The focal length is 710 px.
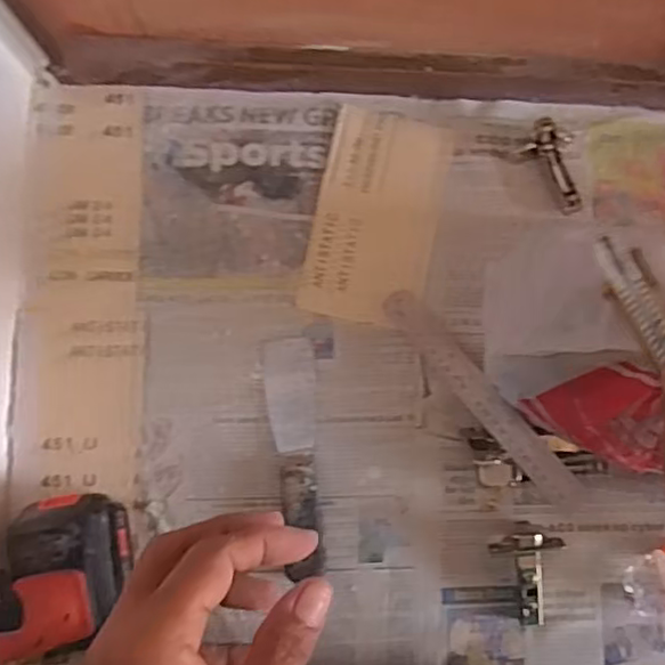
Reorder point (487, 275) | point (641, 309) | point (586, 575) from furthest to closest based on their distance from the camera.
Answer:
point (487, 275), point (586, 575), point (641, 309)

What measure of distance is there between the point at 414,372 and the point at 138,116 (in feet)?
1.056

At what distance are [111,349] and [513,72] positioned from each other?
0.412 metres

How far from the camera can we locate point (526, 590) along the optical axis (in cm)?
53.5

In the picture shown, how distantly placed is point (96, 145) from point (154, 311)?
151mm

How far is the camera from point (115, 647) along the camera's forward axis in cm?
28.8

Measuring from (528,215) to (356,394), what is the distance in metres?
0.219

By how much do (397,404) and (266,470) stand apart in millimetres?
121

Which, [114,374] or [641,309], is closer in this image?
[641,309]

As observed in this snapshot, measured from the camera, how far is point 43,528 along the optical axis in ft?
1.805

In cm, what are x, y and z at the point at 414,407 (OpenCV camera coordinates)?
(7.1, 6.4, 59.8)

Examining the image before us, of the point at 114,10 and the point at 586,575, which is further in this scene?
the point at 114,10

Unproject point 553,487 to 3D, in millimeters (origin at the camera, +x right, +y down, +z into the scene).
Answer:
(171, 120, 525)

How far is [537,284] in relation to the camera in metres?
0.520

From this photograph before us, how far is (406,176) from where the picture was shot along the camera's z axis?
64.6cm

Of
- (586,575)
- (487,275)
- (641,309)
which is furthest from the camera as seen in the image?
(487,275)

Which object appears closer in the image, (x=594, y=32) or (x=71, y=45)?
(x=594, y=32)

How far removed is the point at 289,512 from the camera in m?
0.573

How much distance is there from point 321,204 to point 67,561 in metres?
0.345

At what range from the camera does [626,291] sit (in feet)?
1.470

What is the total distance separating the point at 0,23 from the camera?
608mm

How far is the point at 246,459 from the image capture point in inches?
23.86

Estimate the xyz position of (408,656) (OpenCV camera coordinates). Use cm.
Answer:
(6.1, 26.3, 55.3)
